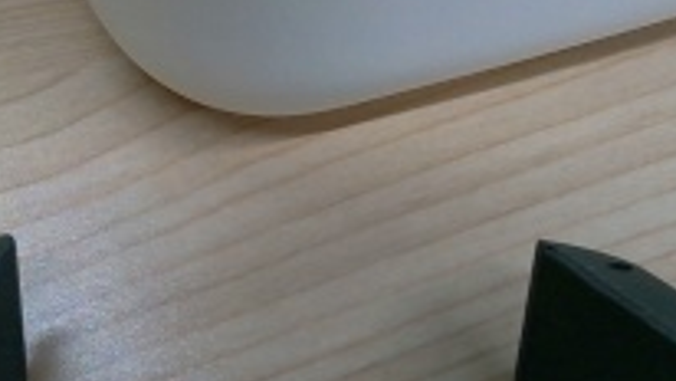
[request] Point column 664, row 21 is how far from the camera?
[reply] approx. 16.2 cm
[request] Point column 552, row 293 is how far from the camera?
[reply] approx. 8.9 cm
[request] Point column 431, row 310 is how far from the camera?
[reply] approx. 11.8 cm
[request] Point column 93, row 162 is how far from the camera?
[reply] approx. 12.2 cm
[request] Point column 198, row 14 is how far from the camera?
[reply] approx. 10.8 cm
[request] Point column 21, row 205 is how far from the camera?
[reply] approx. 11.5 cm
